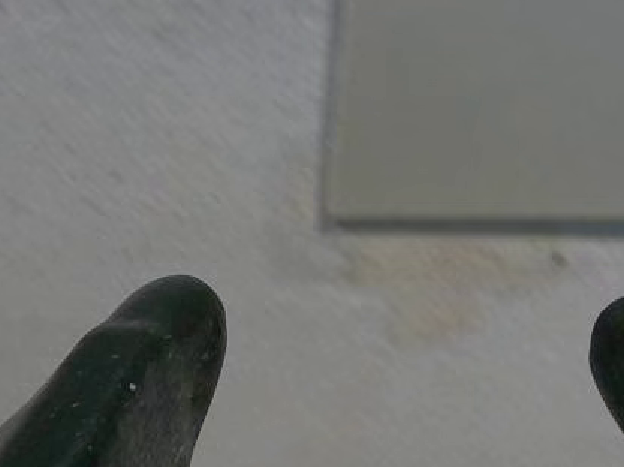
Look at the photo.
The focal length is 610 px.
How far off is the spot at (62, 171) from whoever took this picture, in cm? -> Its depth is about 19.6 cm.
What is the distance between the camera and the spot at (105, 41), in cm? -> Around 18.0 cm.
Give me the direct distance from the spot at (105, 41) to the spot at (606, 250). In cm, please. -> It comes to 18.0 cm.
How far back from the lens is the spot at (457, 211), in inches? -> Roughly 8.1 in.
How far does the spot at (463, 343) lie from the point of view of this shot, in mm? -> About 230 mm from the camera.
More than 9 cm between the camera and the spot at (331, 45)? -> yes
